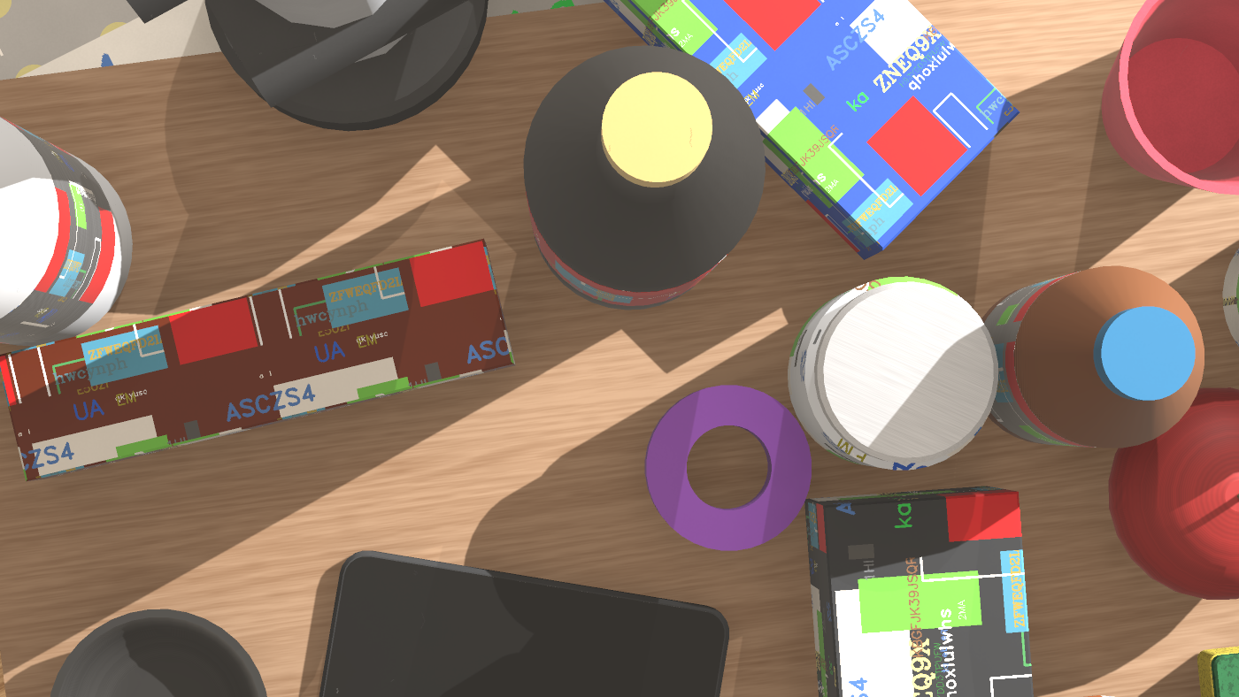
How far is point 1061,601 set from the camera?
40.60 inches

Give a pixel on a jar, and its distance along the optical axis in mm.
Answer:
[894,374], 933 mm

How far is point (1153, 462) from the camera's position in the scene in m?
0.97

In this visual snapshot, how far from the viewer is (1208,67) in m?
1.03

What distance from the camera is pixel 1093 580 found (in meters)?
1.03

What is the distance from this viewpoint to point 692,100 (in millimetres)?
731

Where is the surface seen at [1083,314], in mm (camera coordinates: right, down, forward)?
(153, -11, 888)

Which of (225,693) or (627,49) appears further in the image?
(225,693)

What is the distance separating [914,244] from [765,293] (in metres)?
0.06

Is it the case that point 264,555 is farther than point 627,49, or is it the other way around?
point 264,555

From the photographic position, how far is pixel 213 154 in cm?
102.9

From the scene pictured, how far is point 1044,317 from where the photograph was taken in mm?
904

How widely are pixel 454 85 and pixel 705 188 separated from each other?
250 mm

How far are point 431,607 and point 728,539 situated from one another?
4.53 inches

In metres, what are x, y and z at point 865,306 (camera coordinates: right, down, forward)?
(0.085, -0.015, 0.933)

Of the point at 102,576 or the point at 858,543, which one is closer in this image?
the point at 858,543

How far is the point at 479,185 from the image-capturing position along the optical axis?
1.03m

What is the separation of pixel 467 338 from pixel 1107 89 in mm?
255
